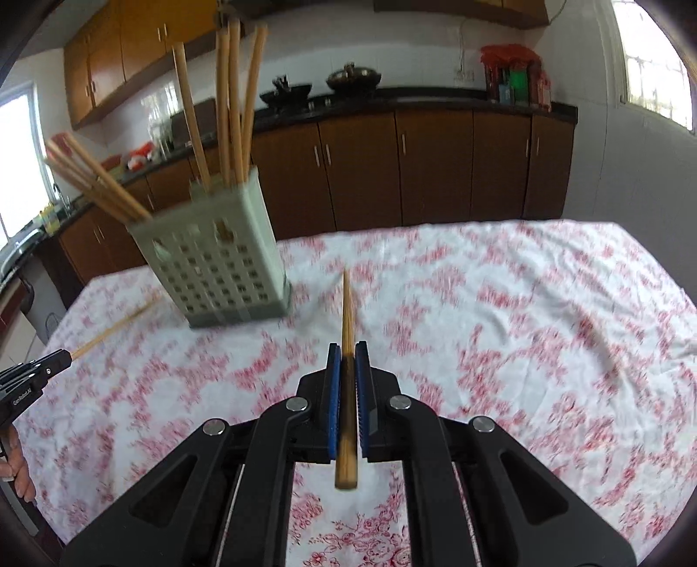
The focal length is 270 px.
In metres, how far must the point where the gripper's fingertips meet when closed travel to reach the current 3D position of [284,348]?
0.135

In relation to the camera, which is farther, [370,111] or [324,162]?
[324,162]

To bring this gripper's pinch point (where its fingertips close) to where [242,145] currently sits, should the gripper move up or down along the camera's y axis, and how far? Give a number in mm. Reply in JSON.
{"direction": "up", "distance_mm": 136}

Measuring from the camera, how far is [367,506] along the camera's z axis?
13.1 cm

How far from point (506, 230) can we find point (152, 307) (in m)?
0.552

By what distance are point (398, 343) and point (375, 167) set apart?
126.3 centimetres

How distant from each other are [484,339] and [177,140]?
228.8cm

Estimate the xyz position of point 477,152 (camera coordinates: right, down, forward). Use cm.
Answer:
(70.1, -71.1, 121.6)

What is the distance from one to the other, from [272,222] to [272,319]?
4.418 feet

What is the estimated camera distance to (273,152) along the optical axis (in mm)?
1251

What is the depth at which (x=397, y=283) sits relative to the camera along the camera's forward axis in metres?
0.300

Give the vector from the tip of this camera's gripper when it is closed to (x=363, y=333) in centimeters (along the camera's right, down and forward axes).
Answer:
(1.4, 1.0, 12.2)

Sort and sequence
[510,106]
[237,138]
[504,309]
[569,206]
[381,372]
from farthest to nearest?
[569,206] > [510,106] > [504,309] > [237,138] > [381,372]

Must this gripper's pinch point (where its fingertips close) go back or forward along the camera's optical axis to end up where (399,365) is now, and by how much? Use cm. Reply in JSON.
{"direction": "forward", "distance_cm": 8.8}

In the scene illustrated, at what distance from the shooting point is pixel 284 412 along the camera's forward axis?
0.242 feet

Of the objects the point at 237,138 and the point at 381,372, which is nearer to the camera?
the point at 381,372

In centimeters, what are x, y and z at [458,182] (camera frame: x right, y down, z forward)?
(61.1, -56.0, 134.0)

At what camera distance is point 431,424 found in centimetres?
6.8

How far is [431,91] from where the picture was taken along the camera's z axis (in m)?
1.451

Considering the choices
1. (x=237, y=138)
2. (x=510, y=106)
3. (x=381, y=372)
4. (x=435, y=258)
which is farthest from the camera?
(x=510, y=106)

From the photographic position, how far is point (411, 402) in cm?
7.8

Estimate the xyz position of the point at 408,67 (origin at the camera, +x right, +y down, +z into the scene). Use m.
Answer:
(0.411, -1.466, 1.362)

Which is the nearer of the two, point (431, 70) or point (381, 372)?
point (381, 372)

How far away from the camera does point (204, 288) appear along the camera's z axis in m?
0.246

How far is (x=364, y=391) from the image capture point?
8.7 centimetres

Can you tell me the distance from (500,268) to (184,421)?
15.08 inches

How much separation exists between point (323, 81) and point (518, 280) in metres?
1.833
